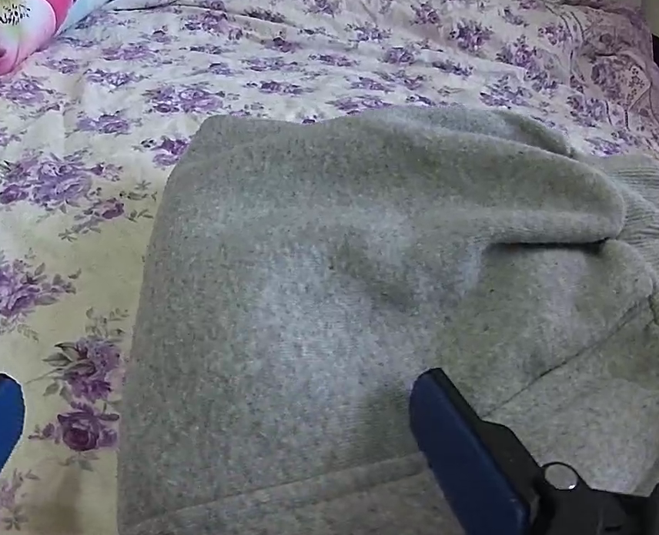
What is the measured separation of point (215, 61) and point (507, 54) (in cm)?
42.6

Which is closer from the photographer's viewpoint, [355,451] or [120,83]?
[355,451]

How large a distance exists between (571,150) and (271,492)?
0.170 meters

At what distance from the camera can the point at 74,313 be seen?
17.2 centimetres

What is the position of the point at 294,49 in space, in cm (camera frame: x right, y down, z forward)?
(-3.4, -27.3, 55.2)

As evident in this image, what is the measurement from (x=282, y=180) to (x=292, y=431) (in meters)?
0.093

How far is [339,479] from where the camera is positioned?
3.67 inches

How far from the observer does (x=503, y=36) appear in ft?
1.985

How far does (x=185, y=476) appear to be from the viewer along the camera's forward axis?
9.2cm

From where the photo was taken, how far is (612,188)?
14.5cm

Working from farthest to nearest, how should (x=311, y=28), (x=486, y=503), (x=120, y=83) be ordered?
1. (x=311, y=28)
2. (x=120, y=83)
3. (x=486, y=503)

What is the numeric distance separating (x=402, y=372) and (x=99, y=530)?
0.318 feet

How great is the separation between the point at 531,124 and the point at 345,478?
0.160 metres

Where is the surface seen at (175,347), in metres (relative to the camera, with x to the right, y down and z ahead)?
(-0.039, 0.021, 0.115)

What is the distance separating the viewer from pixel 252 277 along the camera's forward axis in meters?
0.126

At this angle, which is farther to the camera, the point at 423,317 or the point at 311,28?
the point at 311,28

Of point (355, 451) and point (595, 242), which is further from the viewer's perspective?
point (595, 242)

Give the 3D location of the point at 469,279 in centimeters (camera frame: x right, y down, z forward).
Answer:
(4.1, 0.4, 13.5)

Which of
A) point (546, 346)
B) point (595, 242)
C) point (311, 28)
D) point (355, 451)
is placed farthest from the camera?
point (311, 28)

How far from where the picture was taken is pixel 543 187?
149mm

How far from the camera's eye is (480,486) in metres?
0.080

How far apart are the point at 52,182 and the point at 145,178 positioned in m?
0.056

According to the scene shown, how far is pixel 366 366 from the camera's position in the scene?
11.6cm
